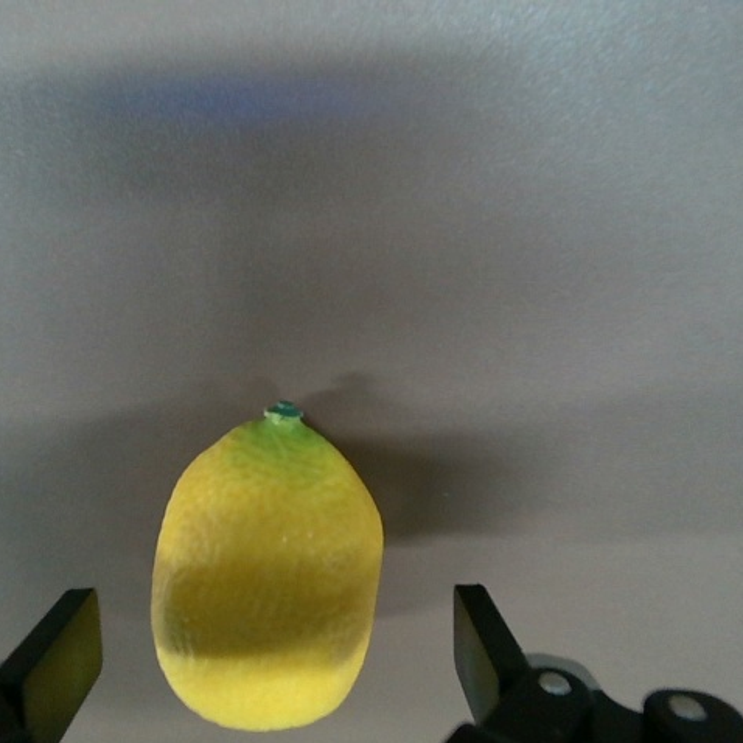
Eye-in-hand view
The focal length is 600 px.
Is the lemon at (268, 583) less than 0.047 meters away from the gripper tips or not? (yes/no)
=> Yes
